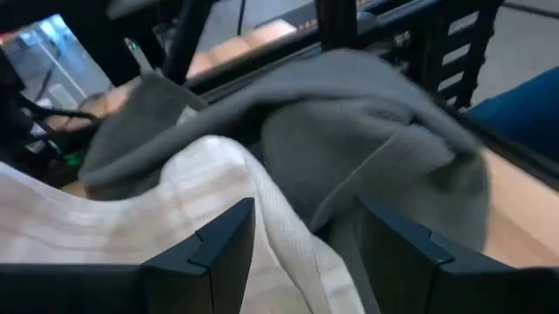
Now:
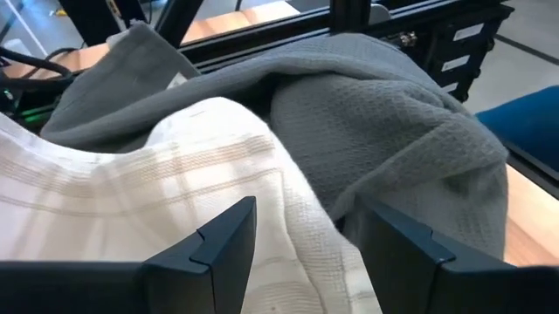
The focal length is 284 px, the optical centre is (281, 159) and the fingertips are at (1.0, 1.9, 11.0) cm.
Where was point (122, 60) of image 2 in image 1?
[137, 106]
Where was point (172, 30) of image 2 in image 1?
[179, 68]
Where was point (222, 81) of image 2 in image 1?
[217, 116]
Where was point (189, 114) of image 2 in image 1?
[188, 155]
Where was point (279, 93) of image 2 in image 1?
[266, 121]
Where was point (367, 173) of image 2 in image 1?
[338, 185]
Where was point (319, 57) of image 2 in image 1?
[295, 85]
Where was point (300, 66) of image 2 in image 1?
[279, 96]
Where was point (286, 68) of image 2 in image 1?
[268, 99]
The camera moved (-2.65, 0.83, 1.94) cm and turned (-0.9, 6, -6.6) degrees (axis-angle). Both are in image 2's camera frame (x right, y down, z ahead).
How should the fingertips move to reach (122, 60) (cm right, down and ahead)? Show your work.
In image 1: (137, 106)
Lens distortion: small
With the camera's turn undone = (137, 106) rotated by (0.9, -6, 6.6) degrees = (105, 79)
Disparity in y = 79 − 60 = 19 px
Pixels from centre = 79 − 159 = -80 px
Depth = (focal length × move down − pixels from centre × move ahead) ÷ disparity = (284 × 0.83 − (-80) × 1.94) ÷ 19 = (235.72 − (-155.2)) ÷ 19 = 390.92 ÷ 19 = 20.6 cm
Right of the camera ≈ -11.7 cm
Down from the camera ≈ -7.3 cm
Offset = (right, down, depth) − fingertips = (-11.7, -7.3, 20.6) − (1.0, 1.9, 11.0) = (-12.7, -9.2, 9.6) cm
Between the fingers? no
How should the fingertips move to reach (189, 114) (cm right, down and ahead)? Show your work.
In image 1: (188, 155)
Lens distortion: small
With the camera's turn undone = (188, 155) rotated by (0.9, -6, 6.6) degrees = (155, 137)
Disparity in x = 155 − 189 = -34 px
Pixels from centre = 155 − 281 = -126 px
Depth = (focal length × move right − pixels from centre × move ahead) ÷ disparity = (284 × (-2.65) − (-126) × 1.94) ÷ (-34) = (-752.6 − (-244.44)) ÷ (-34) = -508.16 ÷ (-34) = 14.9 cm
Right of the camera = (x − centre x) × depth ÷ focal length = (189 − 281) × 14.9 ÷ 284 = -4.8 cm
Down from the camera = (y − centre y) × depth ÷ focal length = (114 − 159) × 14.9 ÷ 284 = -2.4 cm
Offset = (right, down, depth) − fingertips = (-4.8, -2.4, 14.9) − (1.0, 1.9, 11.0) = (-5.8, -4.3, 3.9) cm
Between the fingers? no
